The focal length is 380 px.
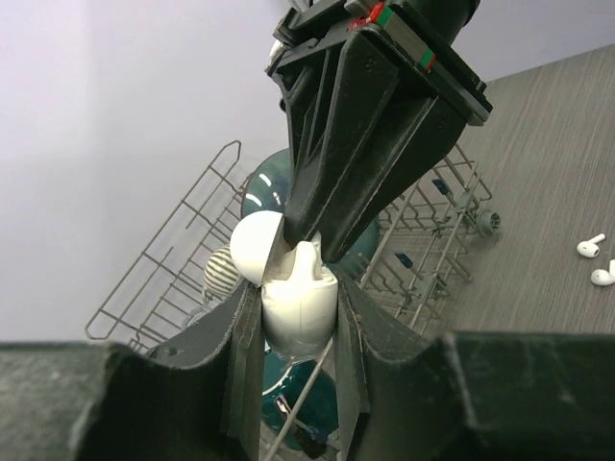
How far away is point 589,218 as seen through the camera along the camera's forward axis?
1.340ft

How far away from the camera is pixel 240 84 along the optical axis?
0.791 meters

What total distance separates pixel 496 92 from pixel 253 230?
70.8 centimetres

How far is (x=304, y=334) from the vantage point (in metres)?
0.113

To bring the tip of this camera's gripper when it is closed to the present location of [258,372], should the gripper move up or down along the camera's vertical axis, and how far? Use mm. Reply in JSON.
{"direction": "down", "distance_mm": 24}

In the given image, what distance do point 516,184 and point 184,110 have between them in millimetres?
589

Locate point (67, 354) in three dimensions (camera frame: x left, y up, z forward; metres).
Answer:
(0.022, -0.011, 0.034)

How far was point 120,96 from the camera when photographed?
2.151ft

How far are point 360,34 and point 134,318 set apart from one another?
68.0 centimetres

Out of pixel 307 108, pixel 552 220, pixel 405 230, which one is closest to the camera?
pixel 307 108

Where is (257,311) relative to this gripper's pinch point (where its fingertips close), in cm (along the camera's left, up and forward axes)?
(1.1, -0.4, -4.3)

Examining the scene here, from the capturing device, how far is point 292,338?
0.375 feet

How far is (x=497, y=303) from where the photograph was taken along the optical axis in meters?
0.414

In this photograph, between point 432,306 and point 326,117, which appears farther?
point 432,306

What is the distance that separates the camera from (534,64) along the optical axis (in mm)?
678

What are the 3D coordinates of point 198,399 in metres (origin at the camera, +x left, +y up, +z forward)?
(0.015, -0.023, 0.052)

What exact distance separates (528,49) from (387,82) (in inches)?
27.62

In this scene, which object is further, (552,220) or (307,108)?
(552,220)

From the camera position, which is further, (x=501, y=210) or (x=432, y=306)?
(x=501, y=210)

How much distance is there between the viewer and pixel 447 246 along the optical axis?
0.421 m

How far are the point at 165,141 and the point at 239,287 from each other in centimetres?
66.1

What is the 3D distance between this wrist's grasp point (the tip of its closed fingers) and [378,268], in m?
0.438

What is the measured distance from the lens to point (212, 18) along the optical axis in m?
0.751

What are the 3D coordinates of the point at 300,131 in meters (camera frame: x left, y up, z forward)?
(0.004, 0.048, 0.180)

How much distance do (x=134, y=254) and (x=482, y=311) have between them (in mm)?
572

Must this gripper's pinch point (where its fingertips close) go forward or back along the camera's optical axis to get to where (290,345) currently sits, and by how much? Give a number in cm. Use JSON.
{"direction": "back", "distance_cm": 3.3}

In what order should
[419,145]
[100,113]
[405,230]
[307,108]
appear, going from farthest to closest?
[100,113] → [405,230] → [307,108] → [419,145]
